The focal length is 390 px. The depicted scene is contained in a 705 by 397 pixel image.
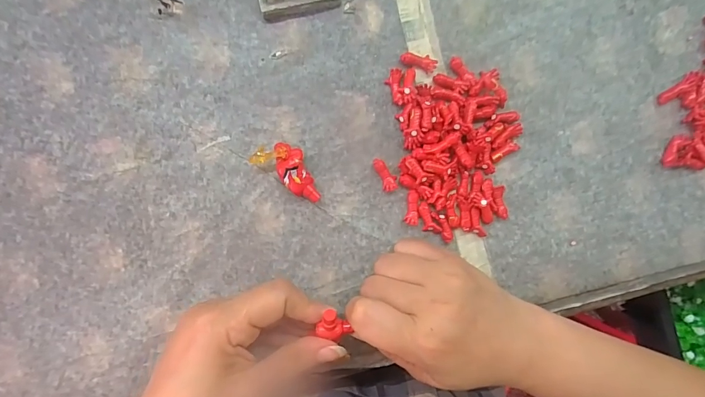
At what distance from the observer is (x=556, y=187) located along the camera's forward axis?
0.267 meters

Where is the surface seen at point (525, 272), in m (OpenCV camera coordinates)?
(0.119, 0.051, 0.269)

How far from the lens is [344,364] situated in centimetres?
26.5

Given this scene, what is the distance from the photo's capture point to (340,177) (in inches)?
10.08

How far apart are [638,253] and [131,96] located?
352mm

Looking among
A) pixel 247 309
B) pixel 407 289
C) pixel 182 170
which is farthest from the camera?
pixel 182 170

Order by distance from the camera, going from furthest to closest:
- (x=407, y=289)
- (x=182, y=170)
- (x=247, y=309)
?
1. (x=182, y=170)
2. (x=407, y=289)
3. (x=247, y=309)

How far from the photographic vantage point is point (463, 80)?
0.837ft

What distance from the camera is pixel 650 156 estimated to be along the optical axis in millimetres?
270

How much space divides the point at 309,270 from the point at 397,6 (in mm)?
180

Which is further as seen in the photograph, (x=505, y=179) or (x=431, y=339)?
(x=505, y=179)

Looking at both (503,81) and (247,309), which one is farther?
(503,81)

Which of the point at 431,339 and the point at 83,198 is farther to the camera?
the point at 83,198

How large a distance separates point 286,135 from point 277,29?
6.7cm

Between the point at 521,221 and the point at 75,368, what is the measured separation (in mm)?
305

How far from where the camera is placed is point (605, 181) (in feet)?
0.879

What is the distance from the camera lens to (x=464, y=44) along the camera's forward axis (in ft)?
0.844

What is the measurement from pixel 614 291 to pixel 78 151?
0.371 m

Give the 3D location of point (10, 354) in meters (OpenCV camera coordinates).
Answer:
(-0.211, 0.096, 0.242)

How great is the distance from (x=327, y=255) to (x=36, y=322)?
184mm

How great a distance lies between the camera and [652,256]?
0.274m

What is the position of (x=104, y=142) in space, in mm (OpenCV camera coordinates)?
(-153, -35, 242)

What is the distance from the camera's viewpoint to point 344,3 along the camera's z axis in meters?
0.249
